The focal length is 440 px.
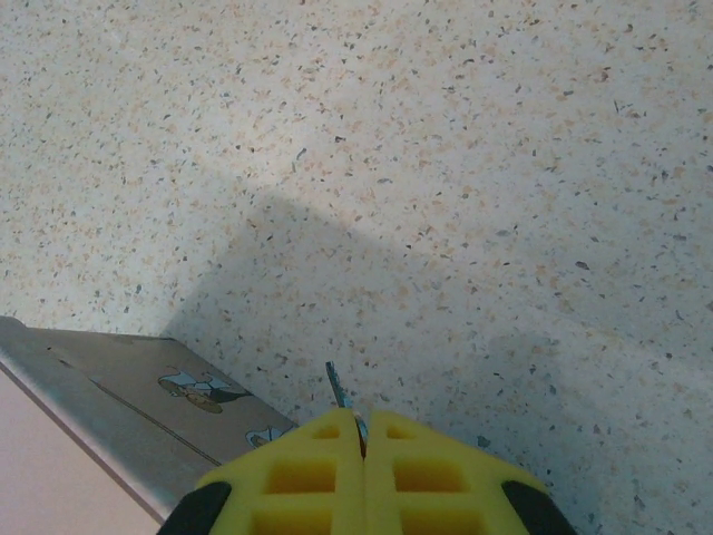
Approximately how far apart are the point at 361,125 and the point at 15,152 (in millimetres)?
223

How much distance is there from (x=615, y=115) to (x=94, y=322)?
0.246 metres

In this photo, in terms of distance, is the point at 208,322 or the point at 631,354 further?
the point at 208,322

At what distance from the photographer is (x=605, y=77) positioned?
0.159 m

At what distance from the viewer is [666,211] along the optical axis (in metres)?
0.144

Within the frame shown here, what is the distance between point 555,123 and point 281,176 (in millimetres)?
114

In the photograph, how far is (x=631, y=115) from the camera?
0.504 ft

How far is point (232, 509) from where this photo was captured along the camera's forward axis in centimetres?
5.7

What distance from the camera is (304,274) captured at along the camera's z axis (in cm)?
18.3

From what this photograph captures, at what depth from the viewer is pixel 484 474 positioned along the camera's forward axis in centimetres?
6.5

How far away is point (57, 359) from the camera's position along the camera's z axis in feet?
0.387

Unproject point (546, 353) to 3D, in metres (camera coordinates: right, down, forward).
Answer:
(0.064, 0.028, 0.148)

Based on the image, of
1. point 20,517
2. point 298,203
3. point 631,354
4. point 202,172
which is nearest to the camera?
point 20,517

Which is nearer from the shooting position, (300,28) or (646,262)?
(646,262)

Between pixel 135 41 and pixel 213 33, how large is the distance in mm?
55

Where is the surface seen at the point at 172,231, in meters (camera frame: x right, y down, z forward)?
(-0.090, -0.020, 0.211)

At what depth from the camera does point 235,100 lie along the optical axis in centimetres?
21.4

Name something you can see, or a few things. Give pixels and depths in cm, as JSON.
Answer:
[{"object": "box", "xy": [99, 389], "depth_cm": 11.5}, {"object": "thin dark-silvery metal key", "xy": [333, 383], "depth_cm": 16.7}]
